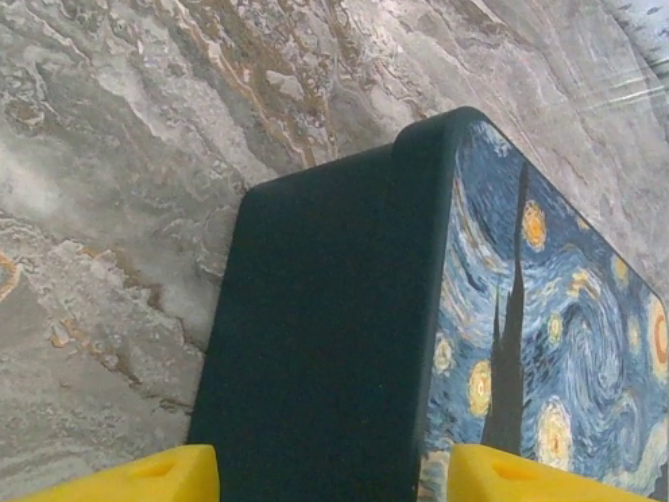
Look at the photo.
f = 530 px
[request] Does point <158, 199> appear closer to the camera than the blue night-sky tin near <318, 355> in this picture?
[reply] No.
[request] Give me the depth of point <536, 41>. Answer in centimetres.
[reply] About 36.0 cm.
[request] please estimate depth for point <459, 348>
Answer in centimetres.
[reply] 10.2 cm.
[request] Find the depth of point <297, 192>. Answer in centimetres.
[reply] That's 14.1 cm.
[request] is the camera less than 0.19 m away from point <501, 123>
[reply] No.
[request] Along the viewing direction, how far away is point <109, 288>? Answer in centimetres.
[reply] Roughly 13.1 cm.
